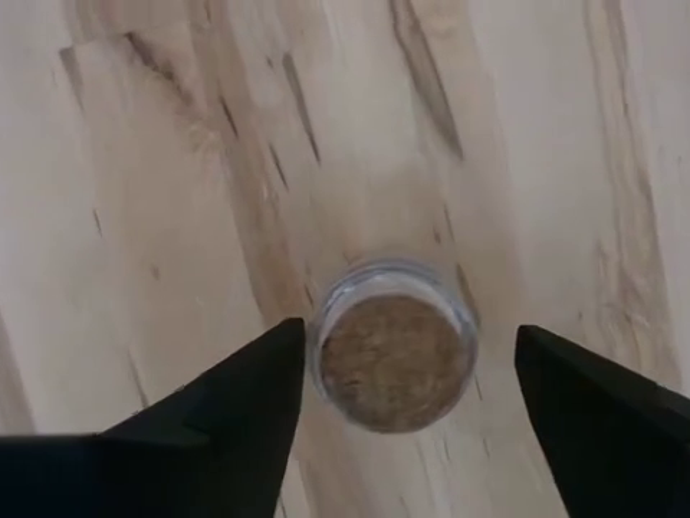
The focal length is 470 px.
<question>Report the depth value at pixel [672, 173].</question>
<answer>14.5 cm</answer>
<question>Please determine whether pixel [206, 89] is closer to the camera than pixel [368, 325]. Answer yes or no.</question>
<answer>No</answer>
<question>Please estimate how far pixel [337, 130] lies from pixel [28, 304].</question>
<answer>12.2 cm</answer>
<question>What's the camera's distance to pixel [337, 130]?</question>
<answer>15.2 cm</answer>
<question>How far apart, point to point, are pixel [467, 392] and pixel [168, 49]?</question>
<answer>15.0 cm</answer>
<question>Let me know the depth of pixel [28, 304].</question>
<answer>16.6 cm</answer>
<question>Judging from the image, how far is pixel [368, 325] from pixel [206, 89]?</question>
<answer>10.2 cm</answer>
